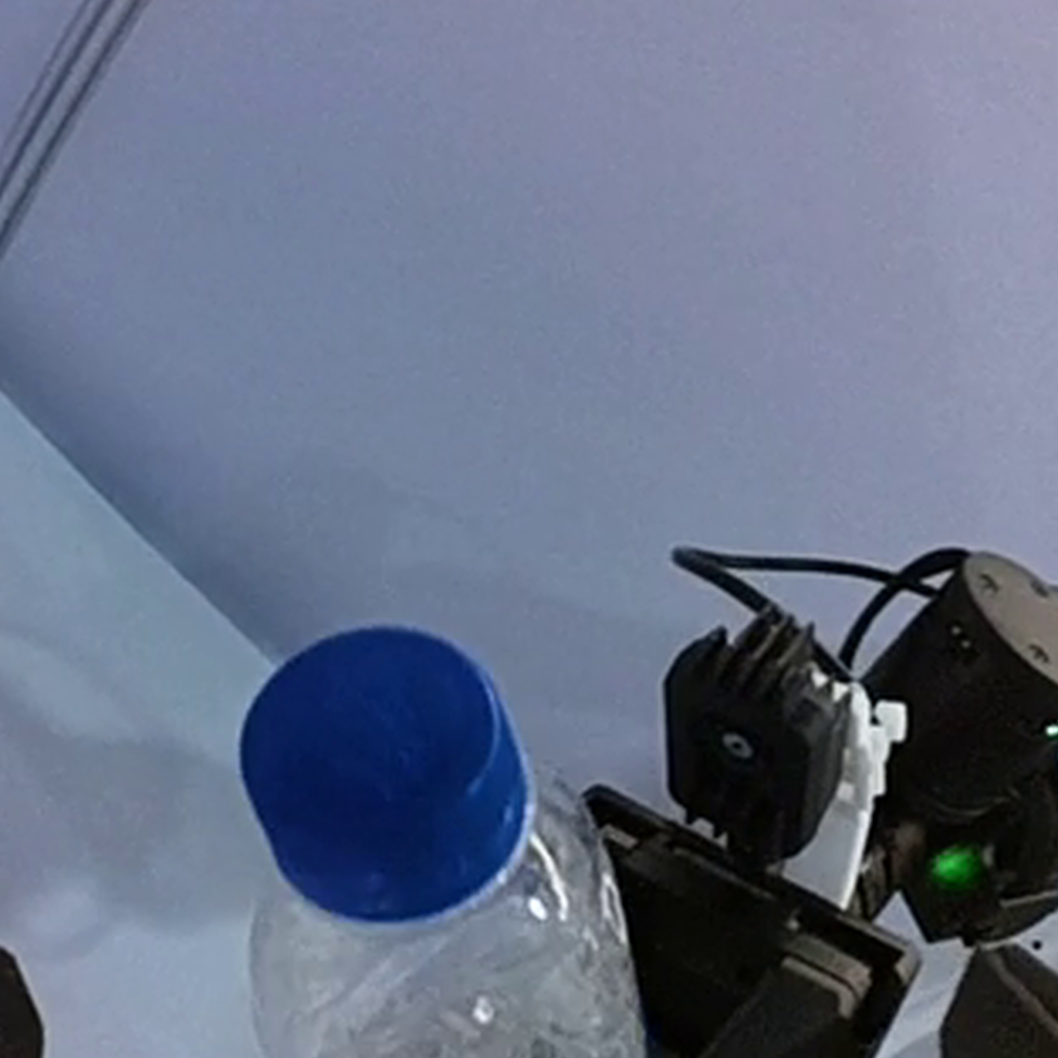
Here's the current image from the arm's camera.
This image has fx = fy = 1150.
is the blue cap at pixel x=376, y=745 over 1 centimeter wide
yep
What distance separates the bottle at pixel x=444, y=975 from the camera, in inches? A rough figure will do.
approximately 5 inches
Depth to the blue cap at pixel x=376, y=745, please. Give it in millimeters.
approximately 121 millimeters
